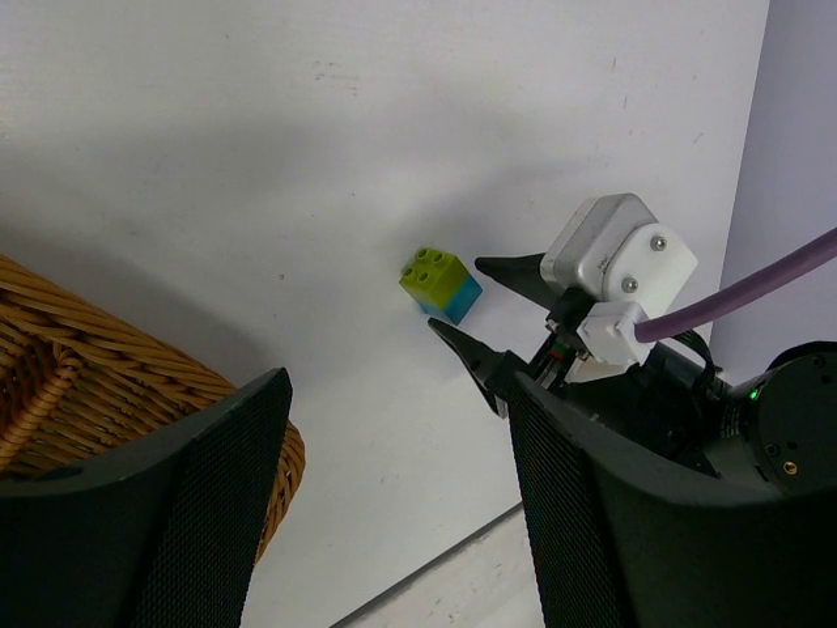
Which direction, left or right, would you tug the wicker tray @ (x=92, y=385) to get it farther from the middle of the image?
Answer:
Left
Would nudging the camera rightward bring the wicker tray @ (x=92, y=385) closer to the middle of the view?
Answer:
No
